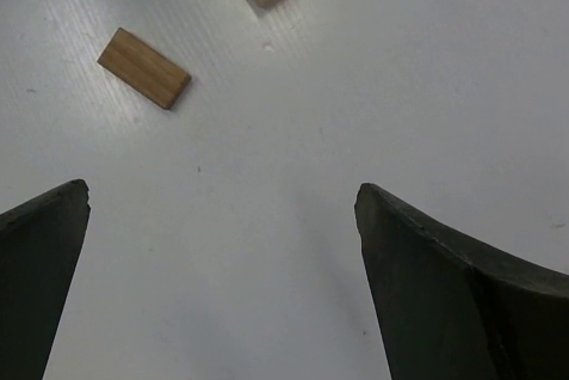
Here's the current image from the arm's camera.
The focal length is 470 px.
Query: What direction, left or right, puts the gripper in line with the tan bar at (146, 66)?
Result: To bring the tool in line with the tan bar at (146, 66), nudge it left.
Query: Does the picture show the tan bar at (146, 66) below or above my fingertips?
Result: The tan bar at (146, 66) appears above the fingertips in the picture.
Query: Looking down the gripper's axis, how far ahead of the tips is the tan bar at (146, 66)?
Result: Along the tool axis, the tan bar at (146, 66) sits beyond the tool tip by 161 mm.
